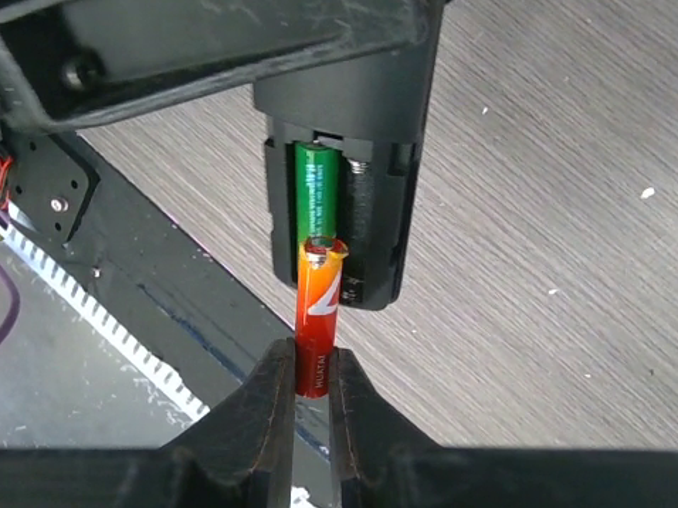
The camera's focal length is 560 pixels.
Q: How far away from the viewer does the point at (x=98, y=355) sit in cm? Just the number.
A: 42.6
Q: which is deeper the point at (x=352, y=328) or the point at (x=386, y=220)
A: point at (x=352, y=328)
Q: how far away is the point at (x=653, y=344) from the camera in this shot
I need it in cm. Just the number.
A: 26.8
Q: What distance separates the point at (x=125, y=280) from the camera in cm? Just the number.
A: 38.8
Q: Please report the distance between the lens and the point at (x=572, y=266). I need it in cm. Just the number.
A: 27.1
Q: From the camera, how far is the point at (x=569, y=432) in cm? Just the number.
A: 29.9
